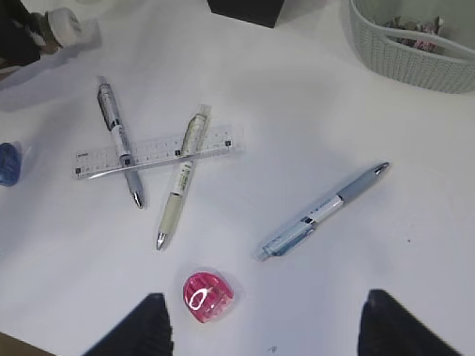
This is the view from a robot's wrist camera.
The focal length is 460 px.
[INFO] the pink sharpener at x=208, y=297 camera distance: 402 millimeters
[INFO] the pink sharpener at x=208, y=297 est. width: 40 millimeters
[INFO] the blue-grey pen at x=322, y=211 depth from viewpoint: 414 millimeters
